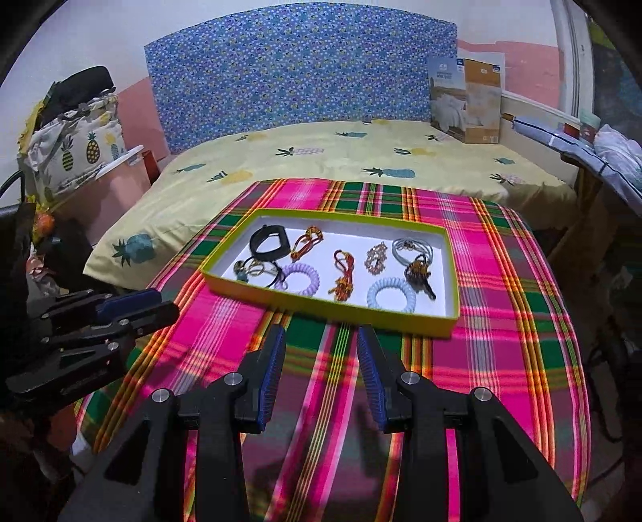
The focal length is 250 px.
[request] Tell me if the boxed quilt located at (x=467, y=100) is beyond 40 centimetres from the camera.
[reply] yes
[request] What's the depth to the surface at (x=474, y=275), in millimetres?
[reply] 270 millimetres
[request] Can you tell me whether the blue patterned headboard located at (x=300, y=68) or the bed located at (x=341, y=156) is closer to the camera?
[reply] the bed
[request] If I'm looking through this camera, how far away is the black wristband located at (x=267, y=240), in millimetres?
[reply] 353 millimetres
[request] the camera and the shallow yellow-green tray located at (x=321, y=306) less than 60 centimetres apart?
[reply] yes
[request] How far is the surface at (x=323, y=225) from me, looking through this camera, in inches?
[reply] 13.7 inches
